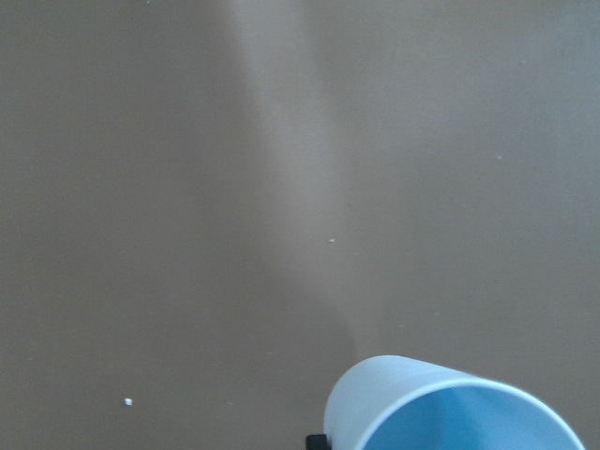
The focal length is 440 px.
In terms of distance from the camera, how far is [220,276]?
240 mm

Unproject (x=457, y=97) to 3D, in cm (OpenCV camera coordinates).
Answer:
(9.6, -8.0, 26.7)

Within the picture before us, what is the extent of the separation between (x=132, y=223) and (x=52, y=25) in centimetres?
13.3

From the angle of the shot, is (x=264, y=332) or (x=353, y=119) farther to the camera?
(x=353, y=119)

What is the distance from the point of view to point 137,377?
22.8cm

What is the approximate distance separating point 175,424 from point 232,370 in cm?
3.9

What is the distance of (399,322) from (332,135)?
0.11 m

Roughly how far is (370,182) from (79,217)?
0.17m

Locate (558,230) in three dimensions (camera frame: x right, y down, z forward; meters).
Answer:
(0.151, 0.002, 0.255)

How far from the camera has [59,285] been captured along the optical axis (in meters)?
0.23

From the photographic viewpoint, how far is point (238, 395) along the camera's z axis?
229 mm

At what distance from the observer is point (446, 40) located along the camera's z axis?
27.3 cm

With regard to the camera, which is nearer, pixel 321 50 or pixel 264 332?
pixel 264 332

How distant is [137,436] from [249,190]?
0.465 ft

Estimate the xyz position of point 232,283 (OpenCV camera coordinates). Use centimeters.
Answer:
(-3.7, 3.1, 23.9)

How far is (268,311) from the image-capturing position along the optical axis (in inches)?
9.36

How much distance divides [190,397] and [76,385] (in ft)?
0.20

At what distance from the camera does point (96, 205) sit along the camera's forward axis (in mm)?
243

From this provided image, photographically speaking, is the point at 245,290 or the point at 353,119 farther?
the point at 353,119

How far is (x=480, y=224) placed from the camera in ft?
0.83

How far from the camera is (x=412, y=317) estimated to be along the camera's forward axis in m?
0.24
